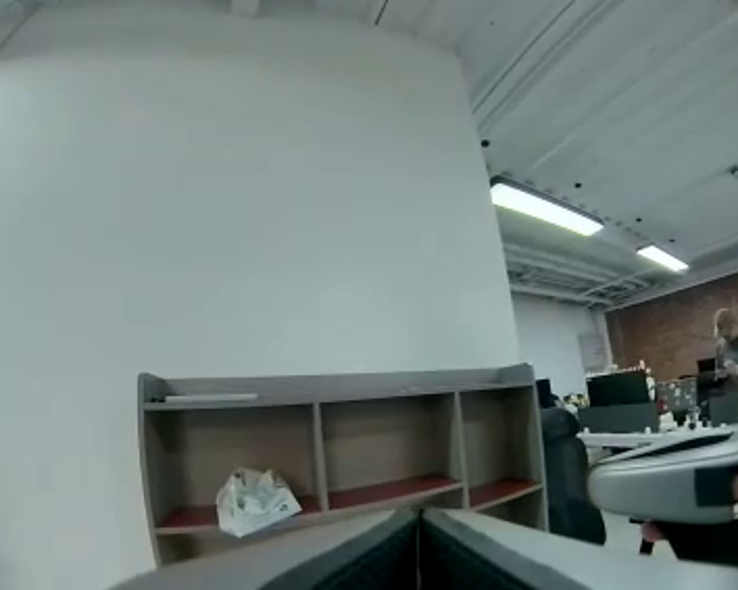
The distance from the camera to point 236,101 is 0.91 m.
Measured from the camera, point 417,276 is 0.87 m away.
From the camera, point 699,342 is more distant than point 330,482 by 2.25 m.
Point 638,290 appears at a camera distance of 3.79 m.
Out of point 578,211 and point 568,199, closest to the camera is point 578,211.
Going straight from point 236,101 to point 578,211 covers 2.16 m.
